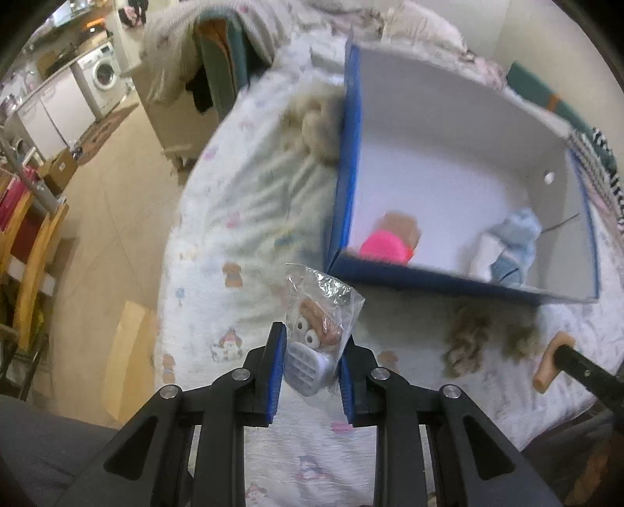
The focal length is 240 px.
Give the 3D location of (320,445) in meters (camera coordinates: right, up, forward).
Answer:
(0.009, -0.153, 0.162)

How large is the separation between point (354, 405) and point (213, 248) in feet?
0.715

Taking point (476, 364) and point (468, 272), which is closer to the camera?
point (476, 364)

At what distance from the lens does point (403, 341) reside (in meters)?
0.209

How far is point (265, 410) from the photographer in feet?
0.220

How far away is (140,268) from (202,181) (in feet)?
2.401

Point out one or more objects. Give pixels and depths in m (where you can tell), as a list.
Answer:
- light blue plush (511, 246): 0.214 m
- white printed quilt (242, 234): 0.250 m
- clear plastic bag (318, 312)

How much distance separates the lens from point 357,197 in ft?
0.851

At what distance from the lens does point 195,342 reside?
19.4 centimetres

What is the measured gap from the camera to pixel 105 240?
82.3 centimetres

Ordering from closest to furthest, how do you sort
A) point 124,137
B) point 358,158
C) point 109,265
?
point 358,158 < point 109,265 < point 124,137

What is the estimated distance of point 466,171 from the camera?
26.5 cm

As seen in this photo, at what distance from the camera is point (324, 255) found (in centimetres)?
24.1

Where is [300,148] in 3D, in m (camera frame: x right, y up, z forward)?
(-0.013, 0.162, 0.305)

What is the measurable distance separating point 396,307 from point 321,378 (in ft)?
0.501

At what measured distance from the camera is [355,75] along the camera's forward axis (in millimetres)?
155

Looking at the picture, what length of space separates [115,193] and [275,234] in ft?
4.117

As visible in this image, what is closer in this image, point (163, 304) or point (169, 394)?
point (169, 394)
